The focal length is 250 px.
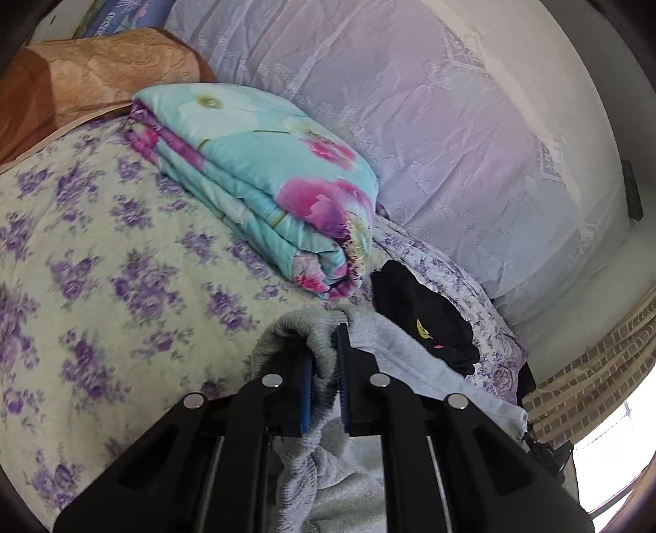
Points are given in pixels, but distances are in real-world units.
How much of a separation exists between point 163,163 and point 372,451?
412 mm

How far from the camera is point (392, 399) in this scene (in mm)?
67

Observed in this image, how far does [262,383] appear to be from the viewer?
74 millimetres

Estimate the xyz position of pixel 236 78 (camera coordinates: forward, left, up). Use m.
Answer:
(0.519, 0.244, 0.531)

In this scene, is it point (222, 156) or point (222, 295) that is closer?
point (222, 295)

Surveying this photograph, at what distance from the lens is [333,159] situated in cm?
44.9

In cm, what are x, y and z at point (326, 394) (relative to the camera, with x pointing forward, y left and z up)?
(9.5, -0.1, -5.1)

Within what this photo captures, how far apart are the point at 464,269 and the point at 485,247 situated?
10.2 cm

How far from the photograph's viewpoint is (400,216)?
0.72 metres

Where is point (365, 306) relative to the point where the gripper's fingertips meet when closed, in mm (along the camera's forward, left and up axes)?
(326, -76, -33)

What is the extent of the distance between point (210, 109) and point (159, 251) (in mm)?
234

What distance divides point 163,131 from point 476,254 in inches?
33.26

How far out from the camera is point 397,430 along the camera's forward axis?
0.05 m

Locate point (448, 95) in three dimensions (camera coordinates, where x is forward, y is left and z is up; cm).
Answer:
(48.6, -32.6, 45.9)

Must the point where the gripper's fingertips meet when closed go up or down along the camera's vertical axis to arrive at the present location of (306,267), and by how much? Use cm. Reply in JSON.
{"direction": "up", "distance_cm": 3.8}

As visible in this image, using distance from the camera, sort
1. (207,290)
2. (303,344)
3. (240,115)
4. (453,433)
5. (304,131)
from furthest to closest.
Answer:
1. (304,131)
2. (240,115)
3. (207,290)
4. (303,344)
5. (453,433)

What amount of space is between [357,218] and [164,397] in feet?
1.05

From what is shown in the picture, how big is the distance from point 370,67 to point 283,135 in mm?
340

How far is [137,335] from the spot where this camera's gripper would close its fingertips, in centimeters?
15.6

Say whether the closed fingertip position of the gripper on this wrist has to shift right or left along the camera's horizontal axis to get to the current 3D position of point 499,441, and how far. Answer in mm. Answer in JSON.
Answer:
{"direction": "right", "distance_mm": 47}

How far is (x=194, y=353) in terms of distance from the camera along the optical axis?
7.45 inches

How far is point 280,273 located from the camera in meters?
0.33

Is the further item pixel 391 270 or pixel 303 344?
pixel 391 270

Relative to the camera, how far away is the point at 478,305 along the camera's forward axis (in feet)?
2.42

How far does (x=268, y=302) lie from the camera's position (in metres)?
0.29

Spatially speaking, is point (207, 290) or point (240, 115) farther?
point (240, 115)

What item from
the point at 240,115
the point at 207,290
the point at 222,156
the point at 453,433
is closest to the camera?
the point at 453,433
